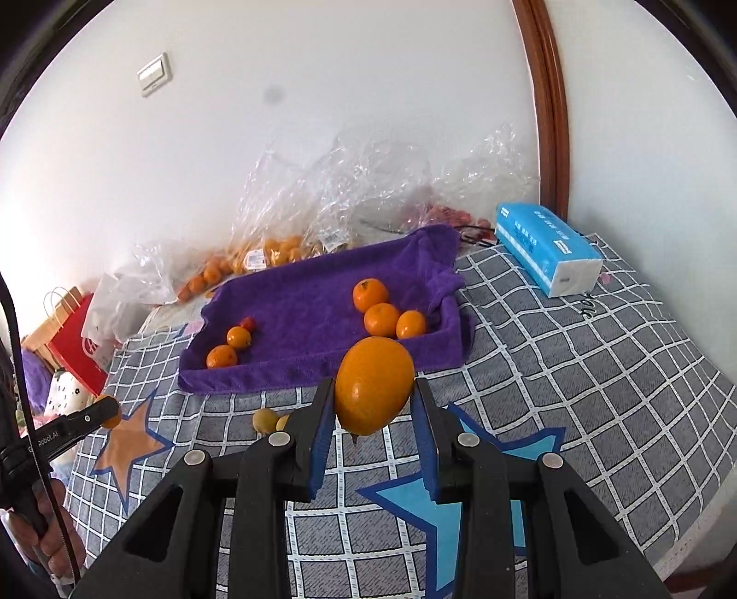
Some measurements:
distance from the spot at [545, 375] to the spot at [596, 249]? Measure in cm. Round it. Number only.

31

Report the depth value at the spot at [172, 455]. Measure in cm. Round it. Number only.

23

Need the closer of the spot at [545, 375] and the spot at [573, 285] to the camera.

spot at [545, 375]

How far from the camera would you say the spot at [568, 331] is? Measure in cm. Round it. Number only.

25

how far away is the spot at [193, 355] from the camera in this shot
Measure in cm. Round it. Number only.

31

What's the distance between the spot at [193, 355] and the spot at [573, 285]? Measure in cm. Round it. Number only.

48

